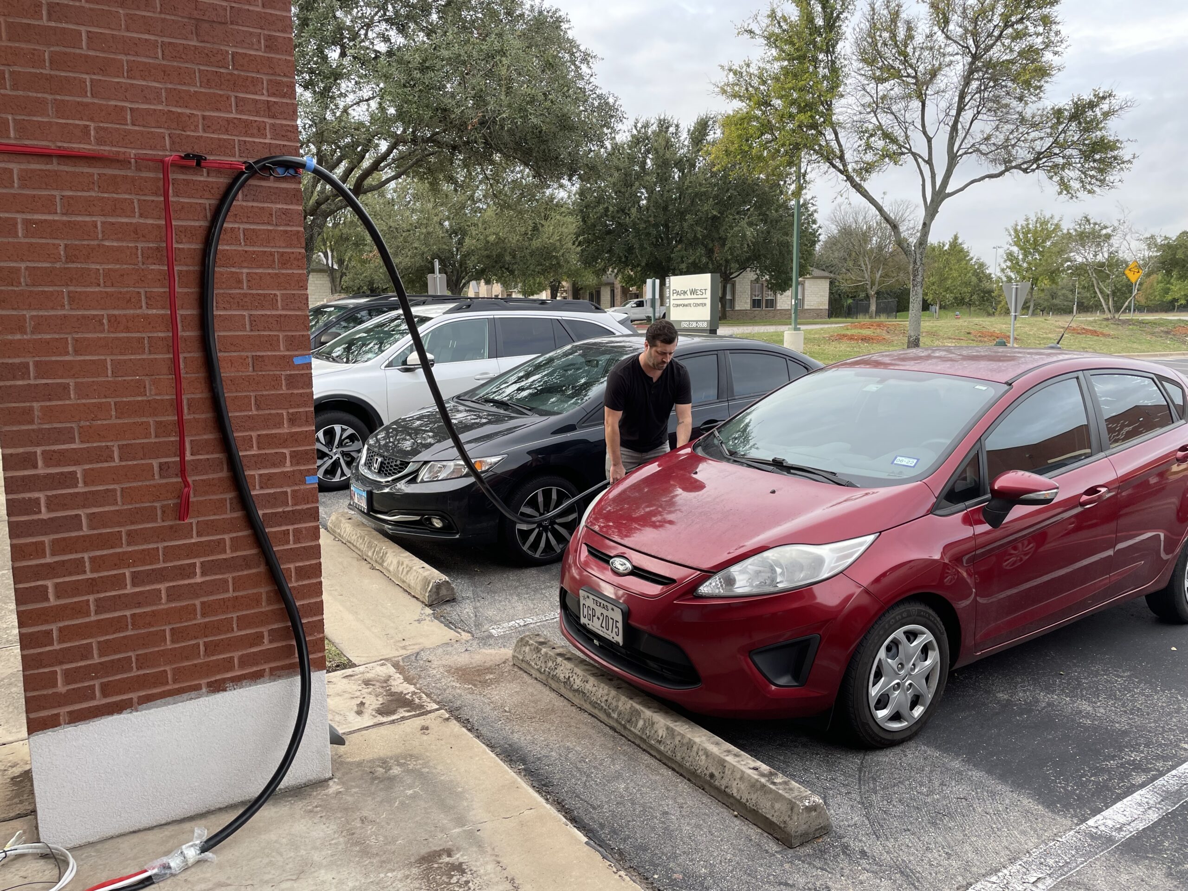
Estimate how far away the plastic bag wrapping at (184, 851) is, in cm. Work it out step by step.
Opposite edges: (205, 829), (154, 882)
True span ≈ 22.9 cm
Apparent span = √((205 − 154)² + (882 − 829)²) = 74 px
Focal length ≈ 870 px
Depth = focal length × true span / apparent span = 870 × 22.9 / 74 = 269.2 cm
